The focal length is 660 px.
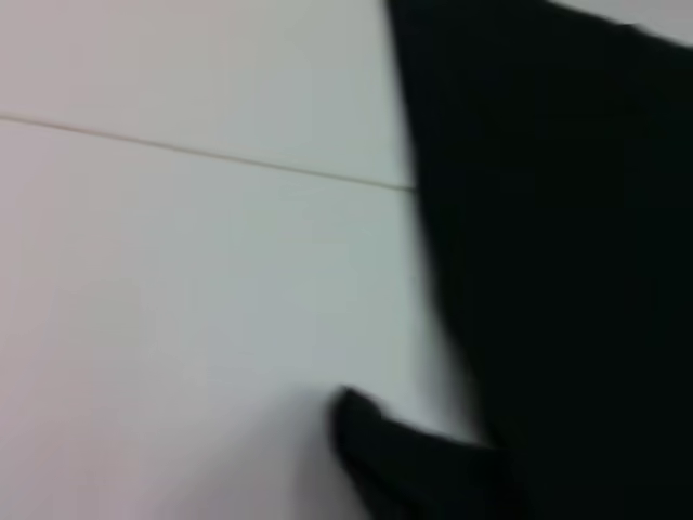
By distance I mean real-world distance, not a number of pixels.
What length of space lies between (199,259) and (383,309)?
0.093 m

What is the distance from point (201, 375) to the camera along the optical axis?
27.3cm

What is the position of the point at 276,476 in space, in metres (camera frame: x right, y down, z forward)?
(-0.025, 0.083, 0.260)

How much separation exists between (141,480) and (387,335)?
0.132 metres

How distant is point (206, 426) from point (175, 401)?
0.016m

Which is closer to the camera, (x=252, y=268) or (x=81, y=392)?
(x=81, y=392)

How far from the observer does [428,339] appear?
32.8 centimetres

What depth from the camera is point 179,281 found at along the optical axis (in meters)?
0.296

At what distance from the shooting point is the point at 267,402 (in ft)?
0.907

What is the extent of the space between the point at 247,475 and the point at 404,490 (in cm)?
6.7

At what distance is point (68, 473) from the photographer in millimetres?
232

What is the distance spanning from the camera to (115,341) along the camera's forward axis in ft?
0.878

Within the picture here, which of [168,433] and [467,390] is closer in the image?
[168,433]

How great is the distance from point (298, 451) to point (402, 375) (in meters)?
0.066

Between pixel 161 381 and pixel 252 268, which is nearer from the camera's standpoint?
pixel 161 381

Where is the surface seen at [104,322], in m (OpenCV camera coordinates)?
(-0.096, 0.024, 0.271)

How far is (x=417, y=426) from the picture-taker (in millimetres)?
297

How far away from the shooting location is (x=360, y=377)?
301 mm

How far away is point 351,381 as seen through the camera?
0.297 metres

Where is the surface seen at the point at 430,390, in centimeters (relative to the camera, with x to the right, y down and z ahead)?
(4.3, 5.9, 31.1)
